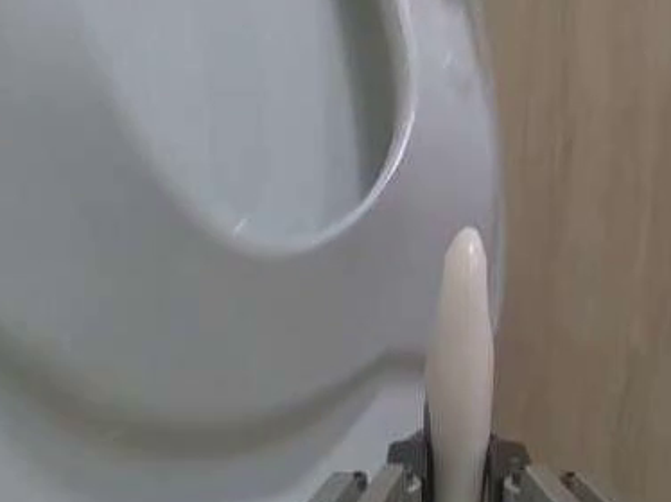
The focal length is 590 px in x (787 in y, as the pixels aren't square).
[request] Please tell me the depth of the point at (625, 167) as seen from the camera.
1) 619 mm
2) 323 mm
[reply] 1
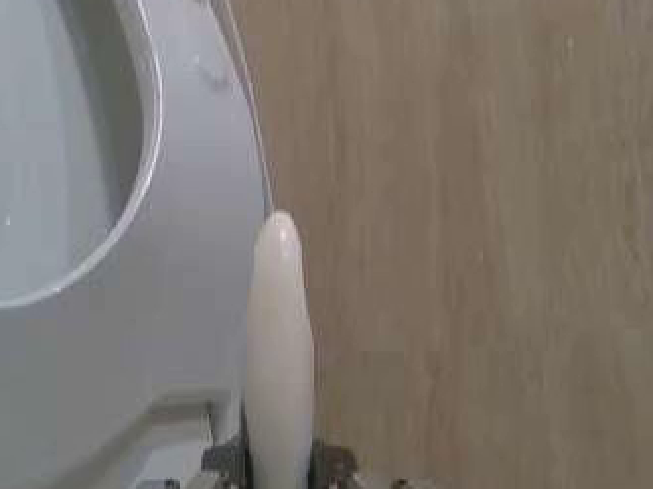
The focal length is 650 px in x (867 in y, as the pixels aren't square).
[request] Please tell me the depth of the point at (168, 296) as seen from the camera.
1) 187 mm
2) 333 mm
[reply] 2
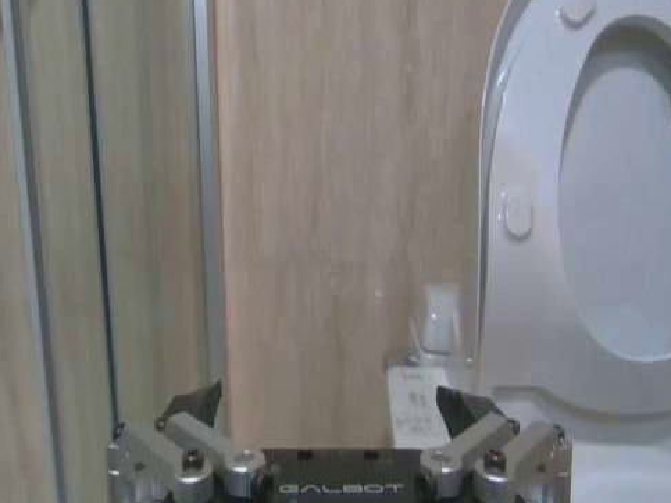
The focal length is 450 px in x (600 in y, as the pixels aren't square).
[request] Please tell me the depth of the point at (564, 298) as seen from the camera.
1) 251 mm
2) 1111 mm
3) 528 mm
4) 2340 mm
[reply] 3
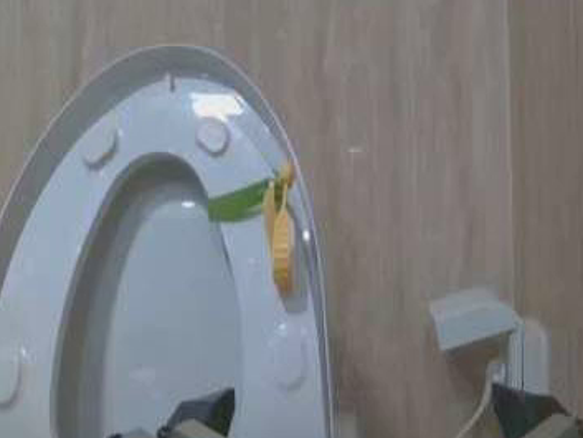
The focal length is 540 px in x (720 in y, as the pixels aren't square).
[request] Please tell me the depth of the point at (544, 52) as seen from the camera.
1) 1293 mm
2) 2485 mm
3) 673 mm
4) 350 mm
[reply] 3
